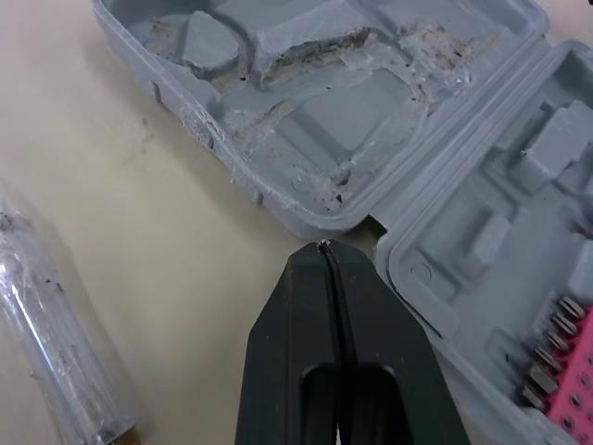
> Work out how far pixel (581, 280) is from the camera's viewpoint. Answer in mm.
126
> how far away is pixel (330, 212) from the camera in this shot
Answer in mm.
108
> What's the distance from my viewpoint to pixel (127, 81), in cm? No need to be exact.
12
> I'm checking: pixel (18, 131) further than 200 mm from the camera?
nope
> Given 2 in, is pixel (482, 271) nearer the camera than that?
nope
